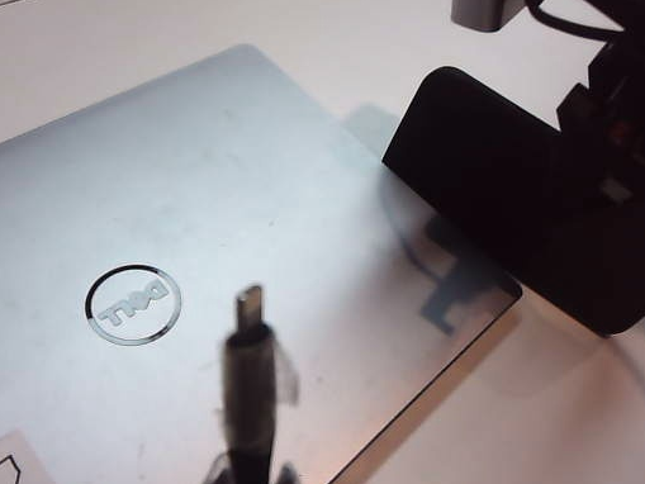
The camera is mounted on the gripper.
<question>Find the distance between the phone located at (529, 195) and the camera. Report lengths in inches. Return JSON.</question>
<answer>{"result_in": 11.6}</answer>
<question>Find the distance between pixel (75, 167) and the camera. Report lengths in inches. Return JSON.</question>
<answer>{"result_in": 11.3}</answer>
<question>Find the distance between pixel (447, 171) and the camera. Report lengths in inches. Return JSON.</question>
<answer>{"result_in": 12.4}</answer>
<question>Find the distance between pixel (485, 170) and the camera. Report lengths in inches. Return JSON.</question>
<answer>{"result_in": 11.9}</answer>
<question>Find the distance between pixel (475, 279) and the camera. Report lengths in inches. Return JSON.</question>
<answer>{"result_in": 11.9}</answer>
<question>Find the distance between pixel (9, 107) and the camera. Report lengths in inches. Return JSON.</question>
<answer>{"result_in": 12.8}</answer>
